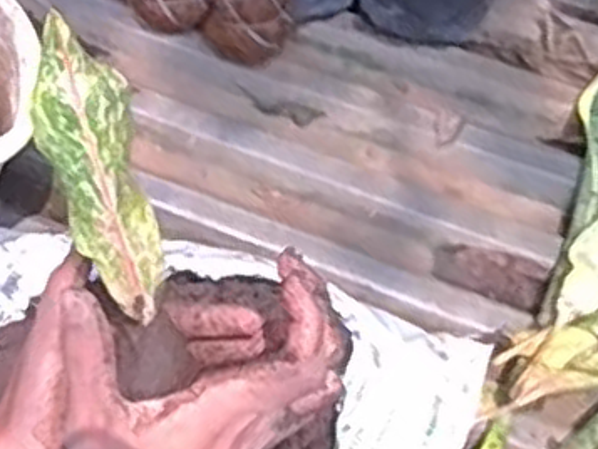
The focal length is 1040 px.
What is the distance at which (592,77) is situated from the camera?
1037mm

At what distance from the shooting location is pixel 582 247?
0.908 m

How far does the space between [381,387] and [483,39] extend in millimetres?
417

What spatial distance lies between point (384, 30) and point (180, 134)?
0.226 metres

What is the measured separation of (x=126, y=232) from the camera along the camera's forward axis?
1.494 ft

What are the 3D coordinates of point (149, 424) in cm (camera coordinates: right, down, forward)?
(-6.6, 8.8, 45.8)

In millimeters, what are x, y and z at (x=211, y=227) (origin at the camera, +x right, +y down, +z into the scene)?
(-73, 2, 870)

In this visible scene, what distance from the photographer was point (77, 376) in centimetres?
44.3

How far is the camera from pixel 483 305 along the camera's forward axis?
899 millimetres

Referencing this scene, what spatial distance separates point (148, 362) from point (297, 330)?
0.070 metres

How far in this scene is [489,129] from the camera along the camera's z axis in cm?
98.0

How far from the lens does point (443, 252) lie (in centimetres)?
91.8

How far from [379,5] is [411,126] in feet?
0.383

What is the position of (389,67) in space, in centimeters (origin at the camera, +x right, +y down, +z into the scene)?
(8.2, -14.8, 100.4)

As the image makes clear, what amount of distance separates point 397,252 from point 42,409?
0.497 metres

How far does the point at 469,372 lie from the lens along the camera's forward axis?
833mm

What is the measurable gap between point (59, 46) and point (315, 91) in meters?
0.574

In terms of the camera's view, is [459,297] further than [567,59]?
No

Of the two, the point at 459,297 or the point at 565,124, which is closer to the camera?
the point at 459,297

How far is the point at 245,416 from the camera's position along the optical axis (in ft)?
1.510
